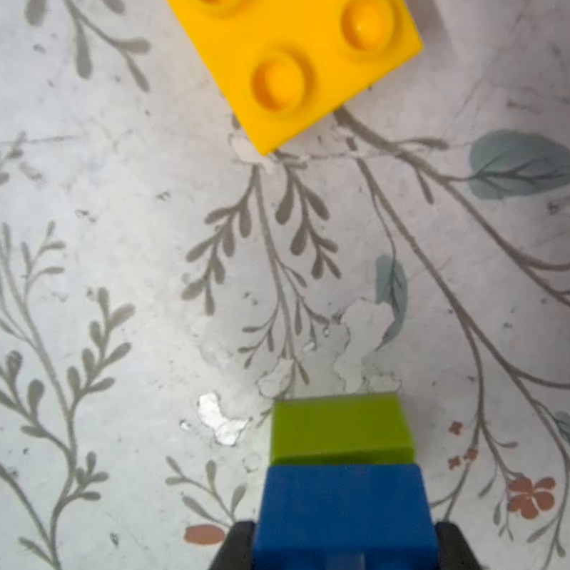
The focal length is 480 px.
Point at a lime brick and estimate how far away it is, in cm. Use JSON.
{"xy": [337, 429], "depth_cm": 10.8}
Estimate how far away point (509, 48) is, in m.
0.098
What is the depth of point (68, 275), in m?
0.103
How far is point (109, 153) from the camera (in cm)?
9.7
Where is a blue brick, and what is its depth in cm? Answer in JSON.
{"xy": [347, 551], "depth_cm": 7.8}
